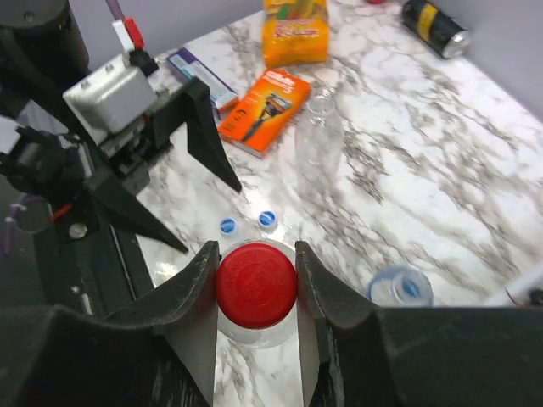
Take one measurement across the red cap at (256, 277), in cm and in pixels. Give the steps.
Real size ≈ 3.0 cm
Opposite edges: (256, 243), (256, 328)
Apparent size = 328 − 243 = 85 px
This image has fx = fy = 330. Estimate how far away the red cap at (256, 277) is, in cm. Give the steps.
Depth = focal length × real size ÷ apparent size = 330 × 3.0 ÷ 85 = 11.6 cm
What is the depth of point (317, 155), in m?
0.425
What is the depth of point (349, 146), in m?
0.588
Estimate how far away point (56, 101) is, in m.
0.276
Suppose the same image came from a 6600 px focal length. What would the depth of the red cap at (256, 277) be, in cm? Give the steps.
Depth = focal length × real size ÷ apparent size = 6600 × 3.0 ÷ 85 = 232.9 cm
